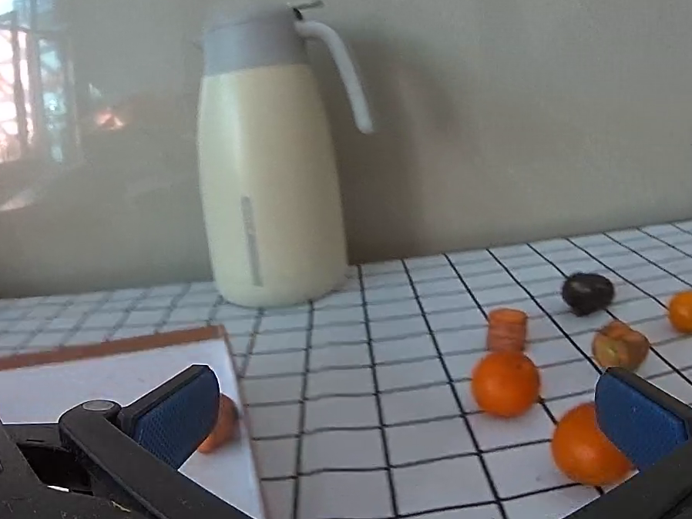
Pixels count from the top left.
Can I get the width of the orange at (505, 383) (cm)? about 3.9 centimeters
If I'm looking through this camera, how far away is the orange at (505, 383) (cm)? about 30.5 centimeters
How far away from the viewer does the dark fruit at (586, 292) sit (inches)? about 17.0 inches
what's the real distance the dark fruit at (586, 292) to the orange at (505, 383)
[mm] about 157 millimeters
